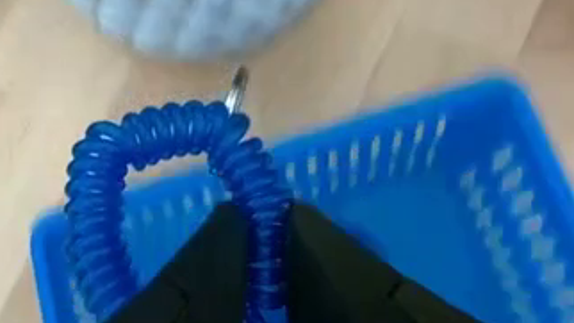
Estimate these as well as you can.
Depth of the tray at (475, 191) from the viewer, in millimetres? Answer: I'd estimate 210 mm.
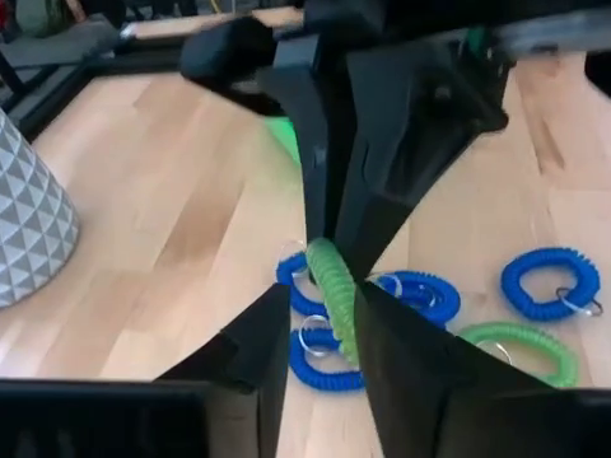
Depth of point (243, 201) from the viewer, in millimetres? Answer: I'd estimate 349 mm.
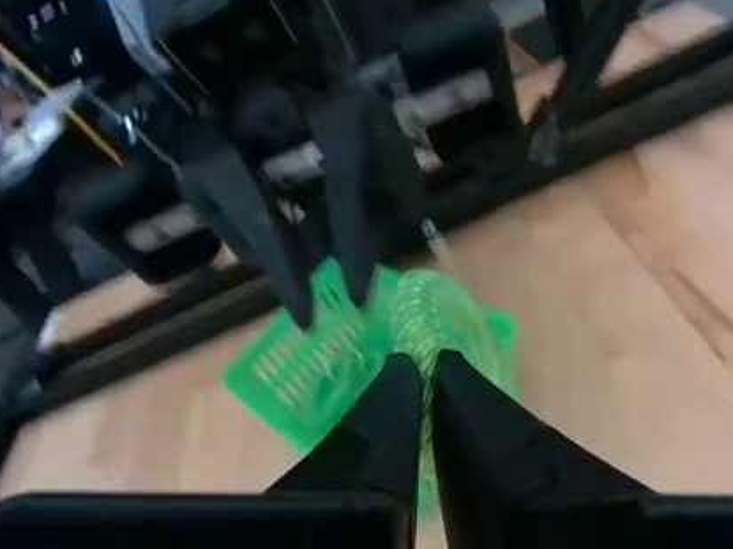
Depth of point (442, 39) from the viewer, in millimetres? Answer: I'd estimate 217 mm.
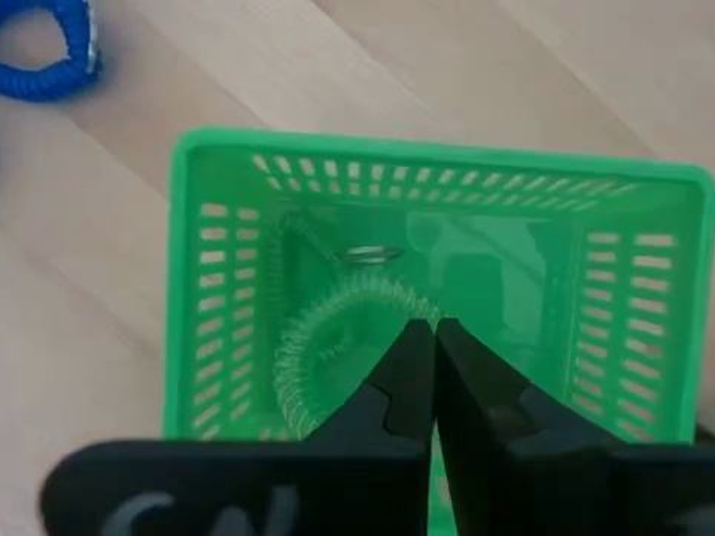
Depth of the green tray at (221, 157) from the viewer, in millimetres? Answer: I'd estimate 140 mm.
